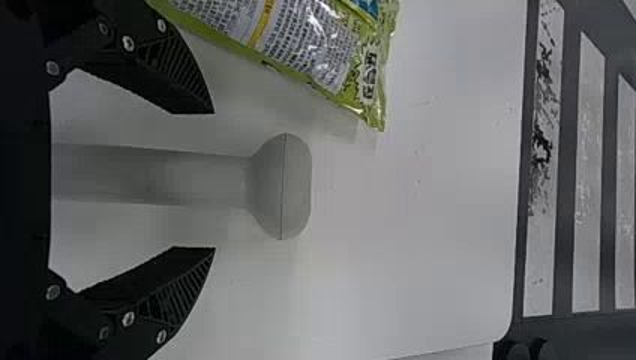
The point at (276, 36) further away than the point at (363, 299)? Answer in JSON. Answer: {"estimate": false}
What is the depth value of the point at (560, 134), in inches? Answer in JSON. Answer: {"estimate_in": 93.0}
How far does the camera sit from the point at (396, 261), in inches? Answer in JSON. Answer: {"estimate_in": 12.9}
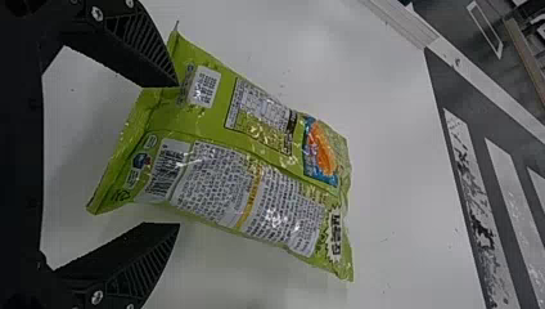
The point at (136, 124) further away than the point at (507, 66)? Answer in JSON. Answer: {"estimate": false}
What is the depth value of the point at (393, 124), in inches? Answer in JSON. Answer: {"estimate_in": 18.6}
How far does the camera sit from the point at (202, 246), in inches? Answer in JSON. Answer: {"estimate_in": 9.0}
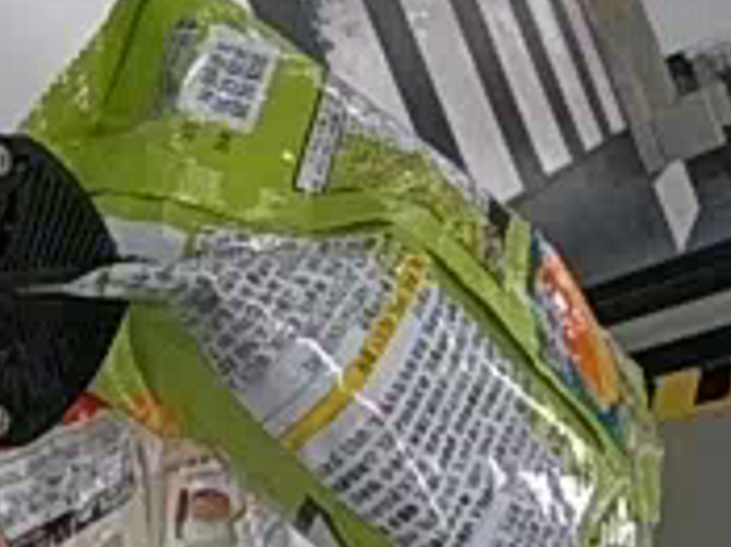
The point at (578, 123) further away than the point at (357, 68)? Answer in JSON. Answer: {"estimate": true}
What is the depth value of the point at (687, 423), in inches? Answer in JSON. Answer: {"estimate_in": 84.7}
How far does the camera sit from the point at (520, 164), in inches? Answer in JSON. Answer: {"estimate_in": 145.7}
